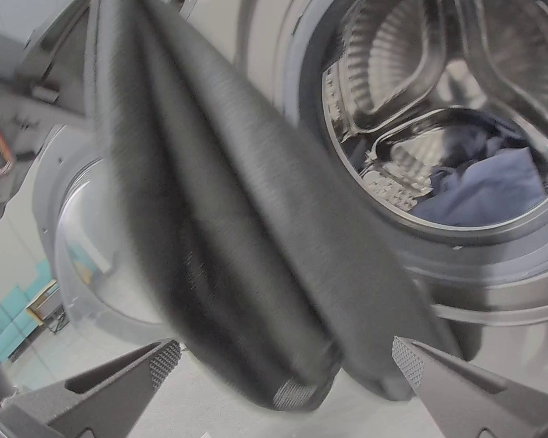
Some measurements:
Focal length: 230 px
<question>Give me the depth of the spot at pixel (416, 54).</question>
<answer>The estimated depth of the spot at pixel (416, 54) from the camera is 31.0 centimetres.</answer>
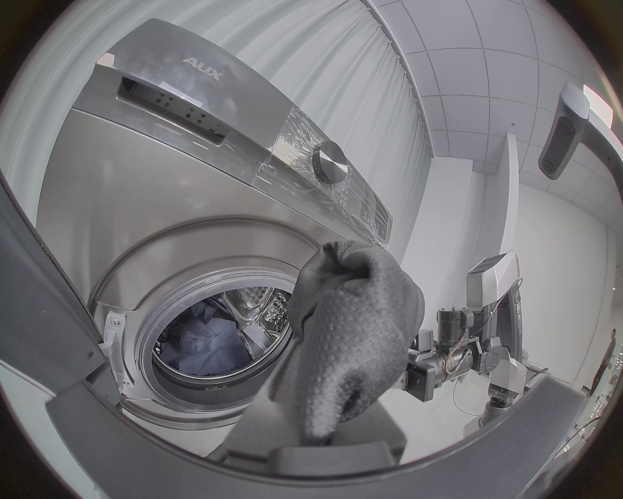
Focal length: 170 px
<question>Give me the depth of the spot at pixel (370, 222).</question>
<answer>The estimated depth of the spot at pixel (370, 222) from the camera is 32.3 centimetres.</answer>
